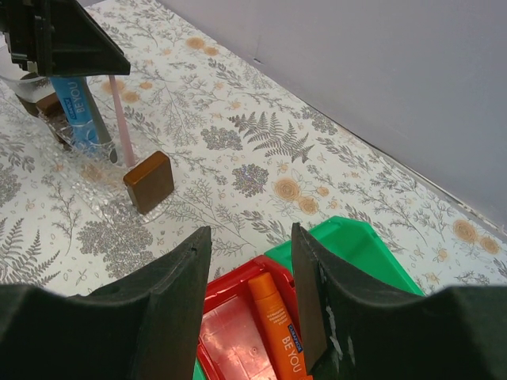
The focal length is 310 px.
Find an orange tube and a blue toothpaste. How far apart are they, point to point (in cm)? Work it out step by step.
Orange tube: at (277, 322), depth: about 33.6 cm
Blue toothpaste: at (71, 94), depth: about 37.4 cm
Offset across the image: about 35.9 cm
Depth offset = 37.4 - 33.6 = 3.8 cm
Straight-line distance = sqrt(offset across the image^2 + depth offset^2) = sqrt(35.9^2 + 3.8^2) = 36.1 cm
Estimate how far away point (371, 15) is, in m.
0.453
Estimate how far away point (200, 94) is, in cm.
56.9
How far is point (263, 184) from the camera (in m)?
0.485
